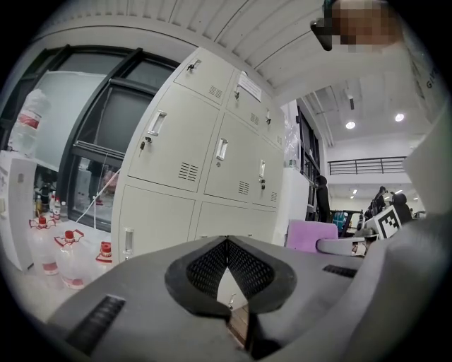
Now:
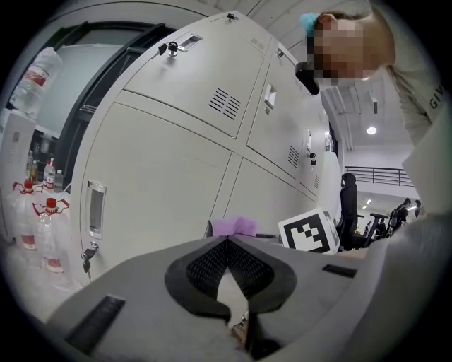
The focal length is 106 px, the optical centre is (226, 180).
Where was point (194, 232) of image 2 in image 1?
[180, 244]
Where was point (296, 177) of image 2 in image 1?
[248, 201]
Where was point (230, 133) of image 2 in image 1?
[193, 190]
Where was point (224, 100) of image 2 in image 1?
[187, 170]
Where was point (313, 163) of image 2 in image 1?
[263, 187]
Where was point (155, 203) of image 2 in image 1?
[159, 233]
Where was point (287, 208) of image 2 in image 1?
[243, 223]
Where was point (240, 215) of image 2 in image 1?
[205, 232]
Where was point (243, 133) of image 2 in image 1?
[201, 187]
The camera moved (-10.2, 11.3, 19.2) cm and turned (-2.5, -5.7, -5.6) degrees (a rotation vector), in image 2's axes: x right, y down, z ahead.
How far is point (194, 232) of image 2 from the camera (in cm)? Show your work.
In image 1: (180, 244)
Lens distortion: too large to triangulate
Estimated depth ≈ 20.2 cm
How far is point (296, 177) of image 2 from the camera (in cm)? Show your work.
In image 1: (248, 201)
Lens distortion: too large to triangulate
Estimated depth ≈ 36.6 cm
